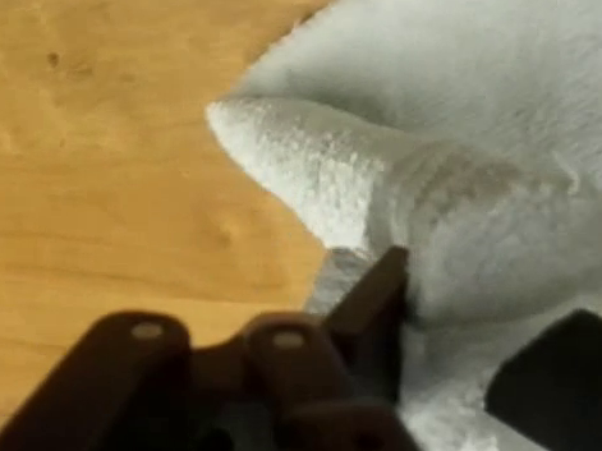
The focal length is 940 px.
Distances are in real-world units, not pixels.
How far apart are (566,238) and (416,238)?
0.025 metres

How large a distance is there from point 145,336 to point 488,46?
20.4cm

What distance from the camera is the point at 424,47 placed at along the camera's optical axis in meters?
0.304

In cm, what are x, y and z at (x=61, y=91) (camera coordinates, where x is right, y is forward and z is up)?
(-10.2, 39.1, 5.7)

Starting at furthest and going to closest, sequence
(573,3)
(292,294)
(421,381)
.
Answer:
(292,294) > (573,3) > (421,381)

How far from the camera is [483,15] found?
0.292 meters

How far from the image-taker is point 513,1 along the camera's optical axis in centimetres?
28.6

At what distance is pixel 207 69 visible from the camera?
356 millimetres

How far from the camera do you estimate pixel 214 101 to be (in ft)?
1.140

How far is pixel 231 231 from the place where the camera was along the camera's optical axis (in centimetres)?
39.5

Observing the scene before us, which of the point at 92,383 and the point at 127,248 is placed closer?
the point at 92,383

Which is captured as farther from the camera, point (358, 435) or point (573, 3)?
point (573, 3)

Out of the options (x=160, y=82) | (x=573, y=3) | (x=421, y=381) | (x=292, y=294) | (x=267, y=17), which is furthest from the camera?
(x=292, y=294)

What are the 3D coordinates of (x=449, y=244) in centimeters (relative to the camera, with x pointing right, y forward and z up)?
(2.4, 15.5, -0.3)

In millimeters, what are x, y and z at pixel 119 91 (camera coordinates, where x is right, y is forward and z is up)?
(-75, 379, 55)

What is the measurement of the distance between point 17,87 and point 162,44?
3.29 inches

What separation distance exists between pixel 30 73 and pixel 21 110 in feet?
0.071

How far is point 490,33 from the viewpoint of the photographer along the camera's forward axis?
0.293 m

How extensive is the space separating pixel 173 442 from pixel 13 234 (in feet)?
1.225

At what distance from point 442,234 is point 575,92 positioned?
15.5 centimetres

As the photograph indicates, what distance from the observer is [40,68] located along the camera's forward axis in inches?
15.34

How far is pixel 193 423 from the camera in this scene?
10.8 cm

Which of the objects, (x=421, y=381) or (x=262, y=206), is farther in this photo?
(x=262, y=206)
